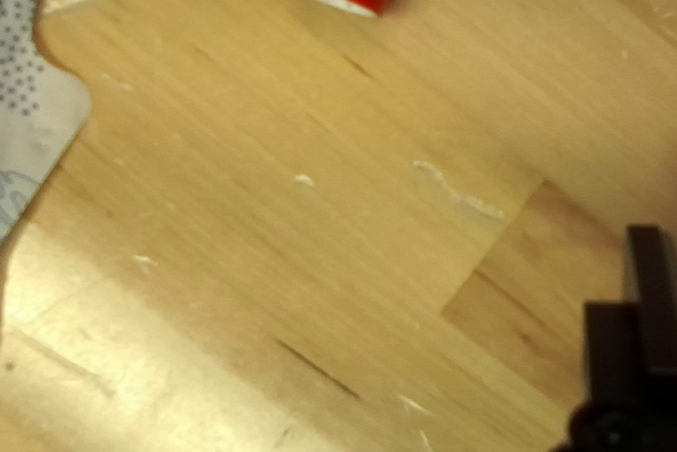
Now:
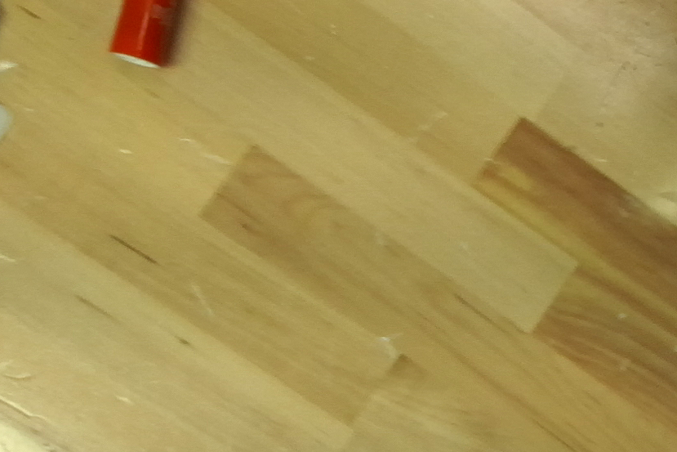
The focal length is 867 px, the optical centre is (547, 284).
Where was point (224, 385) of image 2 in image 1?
out of view
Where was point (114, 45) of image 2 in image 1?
out of view
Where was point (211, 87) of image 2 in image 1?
[475, 62]
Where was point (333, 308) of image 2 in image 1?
out of view
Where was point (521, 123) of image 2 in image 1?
out of view
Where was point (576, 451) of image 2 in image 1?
out of view
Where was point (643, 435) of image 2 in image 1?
out of view
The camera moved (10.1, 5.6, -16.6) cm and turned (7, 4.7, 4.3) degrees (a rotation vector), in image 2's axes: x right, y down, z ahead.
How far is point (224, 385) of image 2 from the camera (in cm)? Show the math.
In image 1: out of view, so can't triangulate
Depth ≈ 33.9 cm
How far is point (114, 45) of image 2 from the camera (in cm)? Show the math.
In image 1: out of view, so can't triangulate
Depth ≈ 32.0 cm
